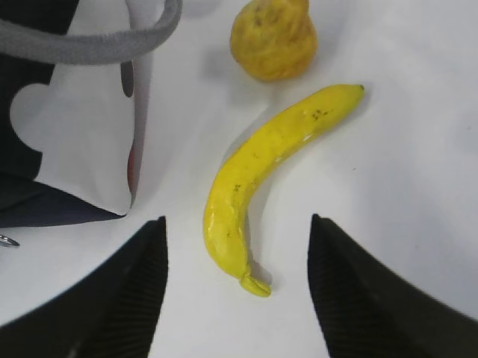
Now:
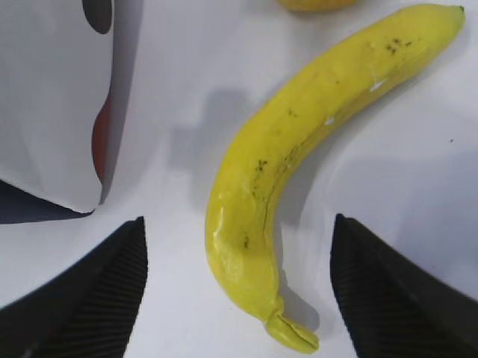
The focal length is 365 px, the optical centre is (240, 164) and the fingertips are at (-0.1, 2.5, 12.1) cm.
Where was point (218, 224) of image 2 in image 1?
[210, 223]
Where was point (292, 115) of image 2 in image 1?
[255, 157]
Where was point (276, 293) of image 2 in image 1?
[246, 263]
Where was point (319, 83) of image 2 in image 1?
[271, 137]
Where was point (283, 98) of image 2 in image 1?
[249, 146]
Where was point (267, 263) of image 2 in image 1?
[241, 245]
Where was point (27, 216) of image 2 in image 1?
[82, 218]
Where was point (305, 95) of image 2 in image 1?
[263, 144]
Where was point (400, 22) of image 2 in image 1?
[321, 98]
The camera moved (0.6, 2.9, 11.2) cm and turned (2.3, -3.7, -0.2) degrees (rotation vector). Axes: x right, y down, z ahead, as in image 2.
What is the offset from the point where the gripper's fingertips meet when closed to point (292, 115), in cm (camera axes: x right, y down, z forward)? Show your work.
Same point in image 1: (255, 157)
Lens distortion: small
Without the rotation = (255, 157) rotated by (-2.3, 3.7, 0.2) degrees = (279, 172)
Parallax in y = 172 - 115 = 57 px
Pixels from centre = 172 - 164 = 8 px
Depth = (focal length * move down - pixels from centre * move ahead) / parallax = (365 * 2.9 - 8 * 11.2) / 57 = (1058.5 - 89.6) / 57 = 968.9 / 57 = 17.0 cm
Right of the camera = (x - centre x) * depth / focal length = (292 - 240) * 17.0 / 365 = 2.4 cm
Down from the camera = (y - centre y) * depth / focal length = (115 - 164) * 17.0 / 365 = -2.3 cm
From the fingertips = (right, down, depth) - fingertips = (2.4, -2.3, 17.0) - (-0.1, 2.5, 12.1) = (2.5, -4.8, 4.9) cm
If I closed now, would that point be between the fingertips? no
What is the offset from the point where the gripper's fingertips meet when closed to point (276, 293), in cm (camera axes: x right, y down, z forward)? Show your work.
Same point in image 1: (246, 263)
Lens distortion: small
Without the rotation = (246, 263) rotated by (-2.3, 3.7, 0.2) degrees = (269, 279)
Parallax in y = 279 - 293 = -14 px
Pixels from centre = 279 - 164 = 115 px
Depth = (focal length * move down - pixels from centre * move ahead) / parallax = (365 * 2.9 - 115 * 11.2) / (-14) = (1058.5 - 1288) / (-14) = -229.5 / (-14) = 16.4 cm
Right of the camera = (x - centre x) * depth / focal length = (276 - 240) * 16.4 / 365 = 1.6 cm
Down from the camera = (y - centre y) * depth / focal length = (293 - 164) * 16.4 / 365 = 5.8 cm
From the fingertips = (right, down, depth) - fingertips = (1.6, 5.8, 16.4) - (-0.1, 2.5, 12.1) = (1.7, 3.3, 4.3) cm
If I closed now, would that point be between the fingertips? no
